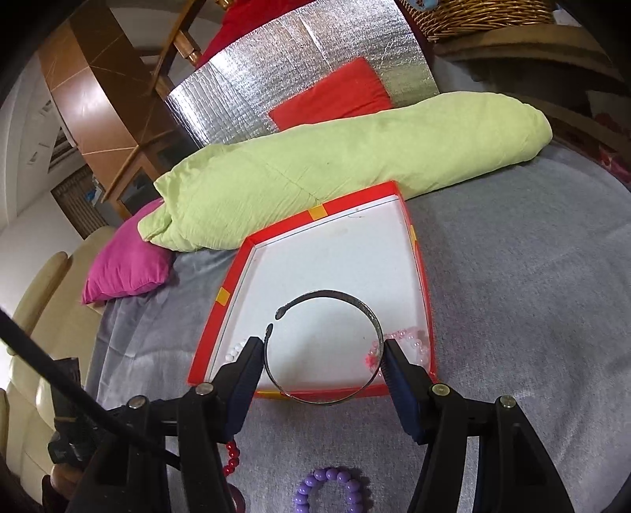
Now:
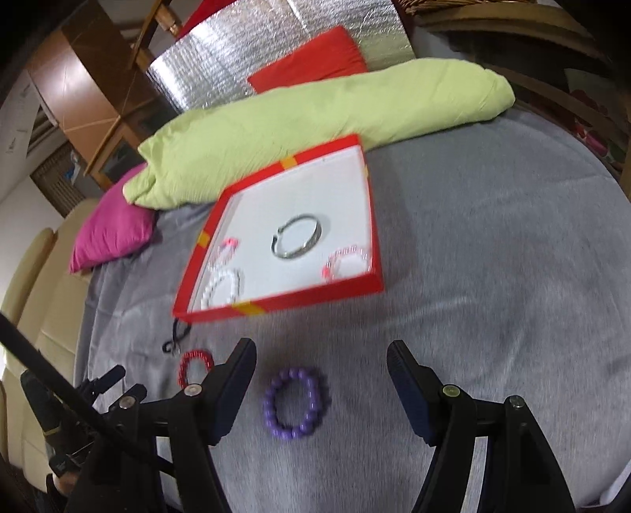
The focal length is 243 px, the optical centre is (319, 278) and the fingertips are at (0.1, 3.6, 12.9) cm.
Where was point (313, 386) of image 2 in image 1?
[354, 490]
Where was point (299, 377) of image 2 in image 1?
[337, 479]
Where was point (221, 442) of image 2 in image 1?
out of view
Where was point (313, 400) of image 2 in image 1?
[353, 504]
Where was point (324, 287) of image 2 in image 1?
[368, 383]
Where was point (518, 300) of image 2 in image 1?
[574, 387]
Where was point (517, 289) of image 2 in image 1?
[574, 374]
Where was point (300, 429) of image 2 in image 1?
out of view
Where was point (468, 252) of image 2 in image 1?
[526, 333]
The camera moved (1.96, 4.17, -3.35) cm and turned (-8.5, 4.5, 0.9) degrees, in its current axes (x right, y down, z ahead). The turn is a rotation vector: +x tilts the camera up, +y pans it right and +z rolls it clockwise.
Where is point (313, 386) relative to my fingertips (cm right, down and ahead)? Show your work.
Same point in image 1: (354, 490)
Lens distortion: too large to triangulate
Depth ≈ 16.9 cm
Right of the camera ≈ -0.4 cm
Down from the camera ≈ 8.1 cm
Offset = (right, down, depth) - fingertips = (-0.4, 8.1, 16.9) - (0.1, 3.6, 12.9) = (-0.5, 4.5, 4.0) cm
Between the fingers? no
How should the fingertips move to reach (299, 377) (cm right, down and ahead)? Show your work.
Same point in image 1: (337, 479)
Lens distortion: too large to triangulate
Depth ≈ 18.1 cm
Right of the camera ≈ -1.6 cm
Down from the camera ≈ 7.9 cm
Offset = (right, down, depth) - fingertips = (-1.6, 7.9, 18.1) - (0.1, 3.6, 12.9) = (-1.7, 4.3, 5.2) cm
Between the fingers? no
